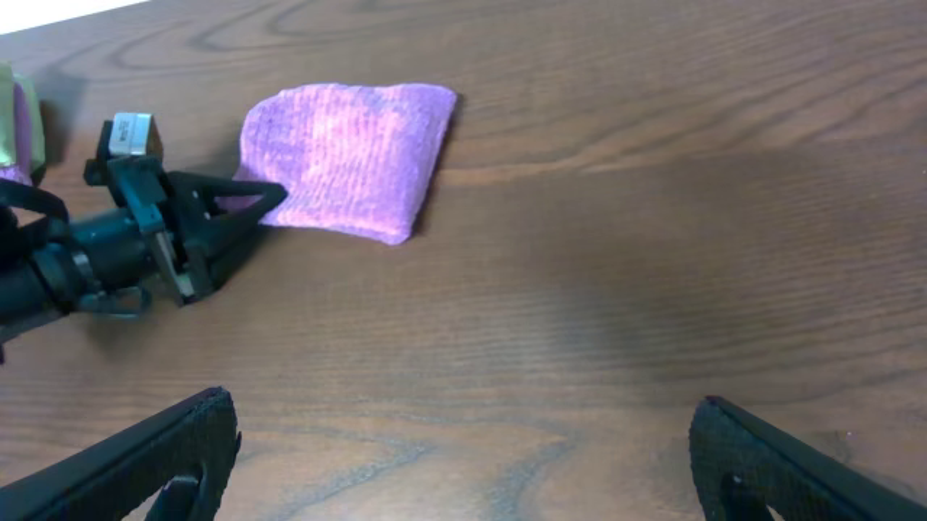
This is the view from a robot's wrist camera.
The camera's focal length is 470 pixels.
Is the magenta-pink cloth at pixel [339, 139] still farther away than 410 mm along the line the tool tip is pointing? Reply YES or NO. NO
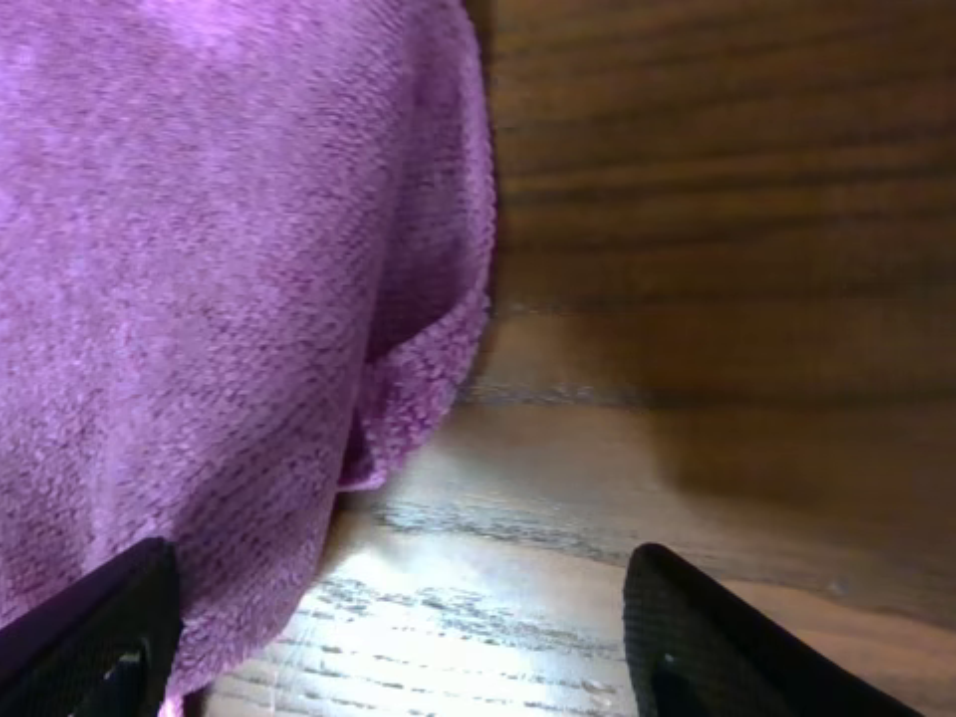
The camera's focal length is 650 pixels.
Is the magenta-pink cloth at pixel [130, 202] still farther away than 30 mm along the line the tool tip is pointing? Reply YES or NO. YES
